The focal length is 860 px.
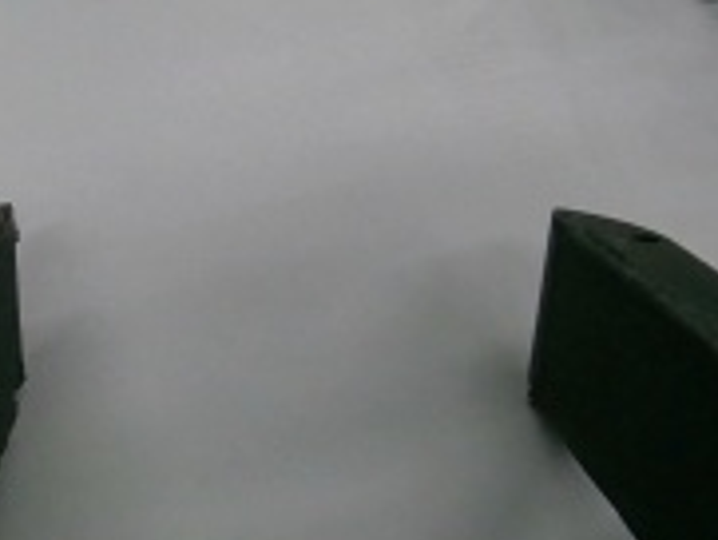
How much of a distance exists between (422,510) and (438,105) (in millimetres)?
59

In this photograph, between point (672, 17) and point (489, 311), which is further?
point (672, 17)

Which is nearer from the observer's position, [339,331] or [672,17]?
[339,331]

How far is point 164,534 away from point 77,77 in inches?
2.69

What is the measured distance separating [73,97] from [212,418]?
0.176 ft

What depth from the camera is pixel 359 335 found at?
0.114 m

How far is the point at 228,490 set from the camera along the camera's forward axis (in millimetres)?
102

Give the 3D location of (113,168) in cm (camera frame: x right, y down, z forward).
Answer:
(-3.5, -1.4, 11.9)

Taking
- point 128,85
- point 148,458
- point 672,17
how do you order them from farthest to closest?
point 672,17
point 128,85
point 148,458

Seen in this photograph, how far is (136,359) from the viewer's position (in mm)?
107

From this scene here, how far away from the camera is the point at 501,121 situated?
0.435 ft

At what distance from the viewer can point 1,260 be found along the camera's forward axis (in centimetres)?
8.3

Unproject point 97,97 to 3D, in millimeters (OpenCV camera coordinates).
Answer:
(-39, -26, 124)

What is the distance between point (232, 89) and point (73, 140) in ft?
0.083

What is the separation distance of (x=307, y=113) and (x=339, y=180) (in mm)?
13

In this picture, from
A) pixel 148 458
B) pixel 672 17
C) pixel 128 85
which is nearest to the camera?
pixel 148 458

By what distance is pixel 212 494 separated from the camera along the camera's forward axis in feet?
0.333

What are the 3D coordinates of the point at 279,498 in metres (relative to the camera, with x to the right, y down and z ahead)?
(-0.010, 0.027, 0.103)

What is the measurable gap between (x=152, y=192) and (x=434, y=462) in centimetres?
5.1

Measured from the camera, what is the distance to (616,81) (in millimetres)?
139

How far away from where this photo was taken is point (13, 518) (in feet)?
0.316

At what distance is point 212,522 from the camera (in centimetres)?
10.0

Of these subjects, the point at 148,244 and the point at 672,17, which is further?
the point at 672,17
